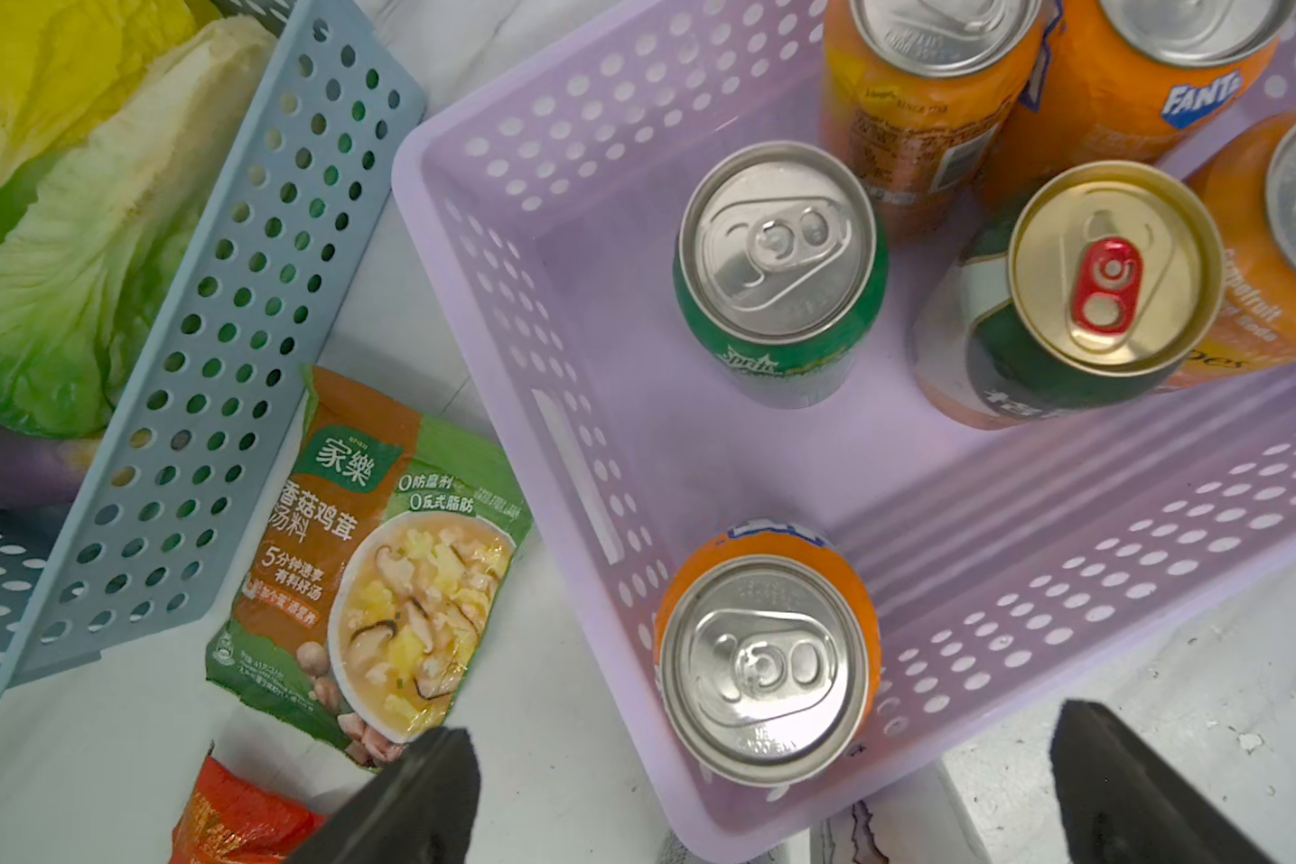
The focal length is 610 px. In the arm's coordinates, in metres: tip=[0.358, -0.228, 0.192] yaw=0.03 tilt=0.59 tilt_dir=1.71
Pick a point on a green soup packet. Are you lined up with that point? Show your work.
Green soup packet: at (375, 560)
Going straight down, the gripper lands at: (747, 640)
Offset right in the picture ≈ -0.176 m
Offset up in the picture ≈ 0.006 m
Picture right, in the arm's axes = (cos(yaw), sin(yaw)) = (cos(0.03), sin(0.03)) = (1.000, 0.030)
Picture up, in the arm's axes = (-sin(yaw), cos(yaw)) = (-0.030, 1.000)
Move = offset right · picture right + offset up · picture up = -0.176 · (1.000, 0.030) + 0.006 · (-0.030, 1.000) = (-0.176, 0.001) m
Goal = tip + move = (0.358, -0.228) + (-0.176, 0.001) = (0.182, -0.227) m
Distance to move = √((-0.176)² + 0.001²) = 0.176 m
Lined up (within 0.02 m)? 0.176 ≥ 0.02, so no
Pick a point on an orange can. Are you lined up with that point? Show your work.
Orange can: at (768, 664)
Going straight down, the gripper lands at: (747, 640)
Offset right in the picture ≈ 0.005 m
Offset up in the picture ≈ -0.006 m
Picture right, in the arm's axes = (cos(yaw), sin(yaw)) = (cos(0.03), sin(0.03)) = (1.000, 0.030)
Picture up, in the arm's axes = (-sin(yaw), cos(yaw)) = (-0.030, 1.000)
Move = offset right · picture right + offset up · picture up = 0.005 · (1.000, 0.030) + (-0.006) · (-0.030, 1.000) = (0.005, -0.006) m
Goal = tip + move = (0.358, -0.228) + (0.005, -0.006) = (0.363, -0.234) m
Distance to move = √(0.005² + (-0.006)²) = 0.008 m
Lined up (within 0.02 m)? 0.008 < 0.02, so yes
